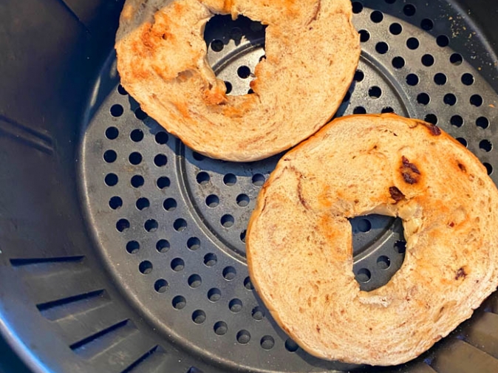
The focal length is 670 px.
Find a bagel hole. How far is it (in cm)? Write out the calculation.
Position in the image: (226, 50)
Edge pixels: (230, 15), (240, 94)
Span in pixels = √((240 − 230)² + (94 − 15)²) = 80 px
Real span ≈ 3.2 cm
Distance = focal length × real span / span in pixels = 670 × 3.2 / 80 = 26.8 cm
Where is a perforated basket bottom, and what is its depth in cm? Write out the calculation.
Position in the image: (214, 200)
Edge pixels: (120, 279), (476, 30)
Span in pixels = √((476 − 120)² + (279 − 30)²) = 434 px
Real span ≈ 17.1 cm
Distance = focal length × real span / span in pixels = 670 × 17.1 / 434 = 26.4 cm
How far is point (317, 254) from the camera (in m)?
0.240
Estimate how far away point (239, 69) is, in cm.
27.1
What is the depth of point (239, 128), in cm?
24.8
